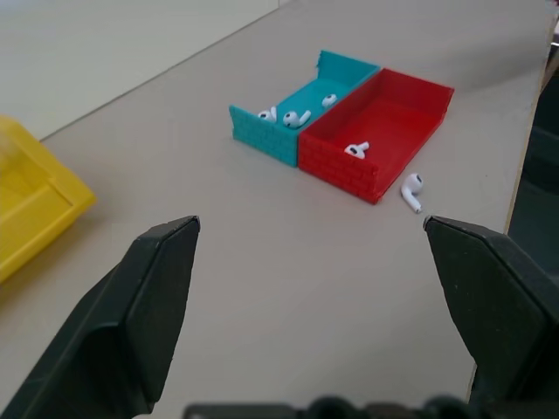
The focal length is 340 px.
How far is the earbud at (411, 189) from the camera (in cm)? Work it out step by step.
Physical size ≈ 2.6 cm
Edge pixels: (410, 207), (412, 173)
Apparent size = √((412 − 410)² + (207 − 173)²) = 34 px
Distance from the camera = focal length × physical size / apparent size = 340 × 2.6 / 34 = 26.0 cm
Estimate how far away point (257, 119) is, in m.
0.278
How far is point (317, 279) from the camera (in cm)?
20.8
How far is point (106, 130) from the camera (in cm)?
32.0
